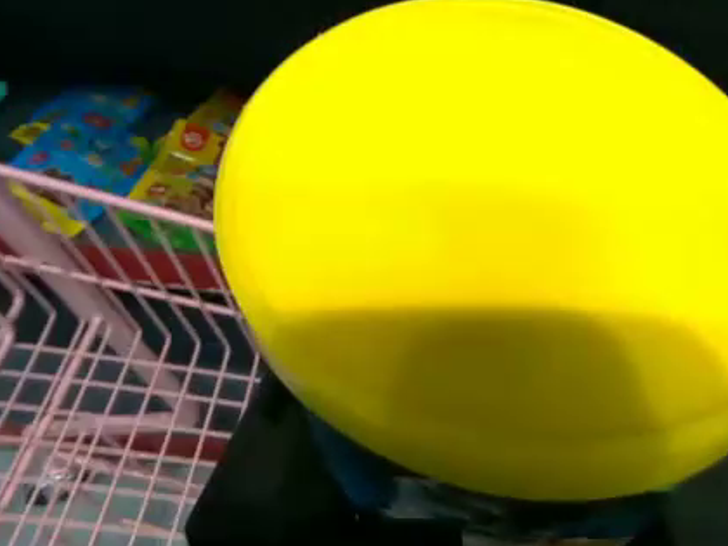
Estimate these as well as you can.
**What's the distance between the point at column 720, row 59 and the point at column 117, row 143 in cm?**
76.9 cm.

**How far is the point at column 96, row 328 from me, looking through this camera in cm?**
48.9 cm.

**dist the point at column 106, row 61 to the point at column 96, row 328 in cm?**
42.3 cm.

